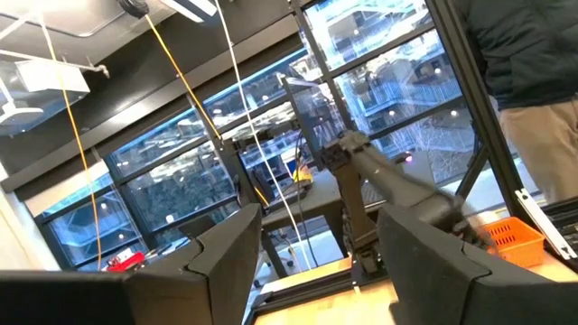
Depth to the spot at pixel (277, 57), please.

3.06 m

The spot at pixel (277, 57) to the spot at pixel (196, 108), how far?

1.14 m

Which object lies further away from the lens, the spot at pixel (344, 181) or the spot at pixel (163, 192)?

the spot at pixel (163, 192)

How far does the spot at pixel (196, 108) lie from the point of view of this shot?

3.44 m

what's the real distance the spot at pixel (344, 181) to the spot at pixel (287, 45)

2.73 m

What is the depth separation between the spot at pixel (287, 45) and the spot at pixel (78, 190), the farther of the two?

0.92 m

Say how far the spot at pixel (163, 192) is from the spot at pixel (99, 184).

0.91 m

